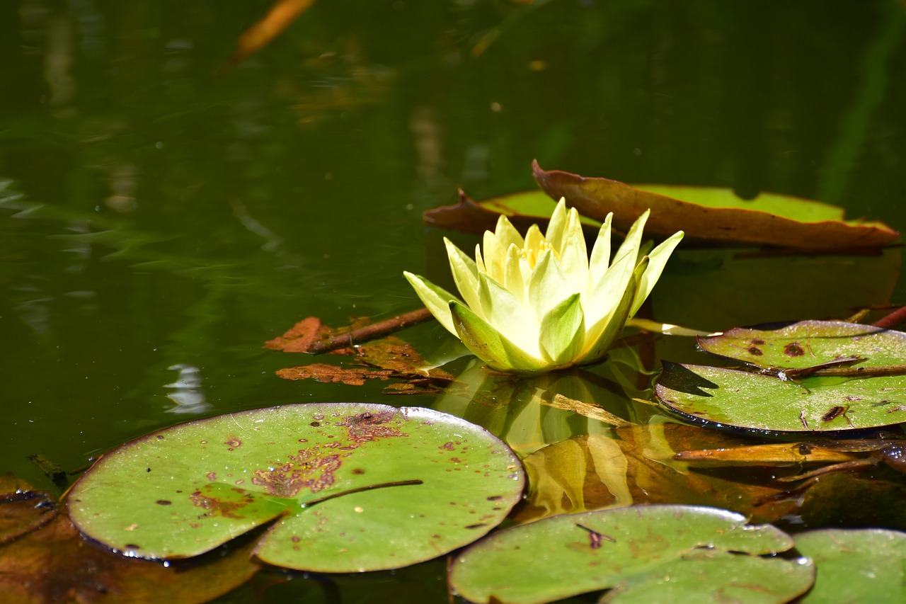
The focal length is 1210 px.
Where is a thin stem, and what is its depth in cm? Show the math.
Position in the image: (371, 331)
Endpoints: (306, 351), (430, 312)
Size in the image = √((430 - 306)² + (351 - 312)²) = 130 px
Actual size ≈ 6.1 cm
Depth = focal length · actual size / size in the image = 1210 · 6.1 / 130 = 56.8 cm
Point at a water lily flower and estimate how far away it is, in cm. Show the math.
Position in the image: (546, 292)
Endpoints: (434, 314), (662, 268)
Size in the image = √((662 - 434)² + (314 - 268)²) = 233 px
Actual size ≈ 9.8 cm
Depth = focal length · actual size / size in the image = 1210 · 9.8 / 233 = 50.9 cm
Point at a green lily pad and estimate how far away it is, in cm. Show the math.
Position in the image: (304, 486)
Endpoints: (69, 497), (522, 479)
Size in the image = √((522 - 69)² + (497 - 479)²) = 453 px
Actual size ≈ 16.5 cm
Depth = focal length · actual size / size in the image = 1210 · 16.5 / 453 = 44.1 cm
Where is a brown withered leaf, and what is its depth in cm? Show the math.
Position in the image: (717, 213)
Endpoints: (540, 186), (899, 238)
Size in the image = √((899 - 540)² + (238 - 186)²) = 363 px
Actual size ≈ 17.4 cm
Depth = focal length · actual size / size in the image = 1210 · 17.4 / 363 = 58.0 cm
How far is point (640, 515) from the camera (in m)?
0.419
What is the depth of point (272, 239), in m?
0.664
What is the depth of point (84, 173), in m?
0.750
